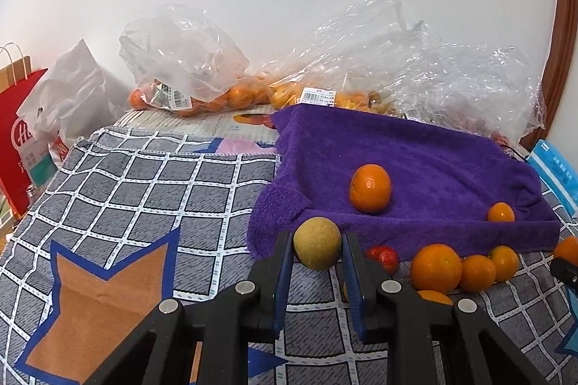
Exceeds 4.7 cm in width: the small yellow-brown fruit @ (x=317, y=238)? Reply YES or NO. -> NO.
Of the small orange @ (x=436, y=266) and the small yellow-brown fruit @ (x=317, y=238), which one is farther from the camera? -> The small orange.
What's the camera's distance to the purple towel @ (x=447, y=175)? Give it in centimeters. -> Roughly 30.0 cm.
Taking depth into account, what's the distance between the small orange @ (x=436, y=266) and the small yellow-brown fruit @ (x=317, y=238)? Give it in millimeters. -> Roughly 101 mm.
